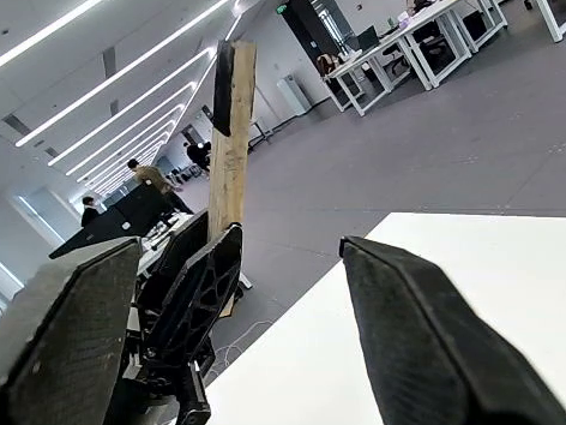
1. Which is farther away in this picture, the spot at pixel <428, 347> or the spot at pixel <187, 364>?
The spot at pixel <187, 364> is more distant.
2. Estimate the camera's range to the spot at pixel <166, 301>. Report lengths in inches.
Roughly 6.9 in.
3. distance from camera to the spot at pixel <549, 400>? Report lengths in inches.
Estimated at 2.1 in.
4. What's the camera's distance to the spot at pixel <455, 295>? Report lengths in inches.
About 2.7 in from the camera.
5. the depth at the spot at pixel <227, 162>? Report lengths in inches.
Depth: 6.6 in.
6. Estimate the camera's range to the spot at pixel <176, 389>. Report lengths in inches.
The spot at pixel <176, 389> sits about 7.3 in away.
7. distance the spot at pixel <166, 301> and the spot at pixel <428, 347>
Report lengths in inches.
About 5.5 in.
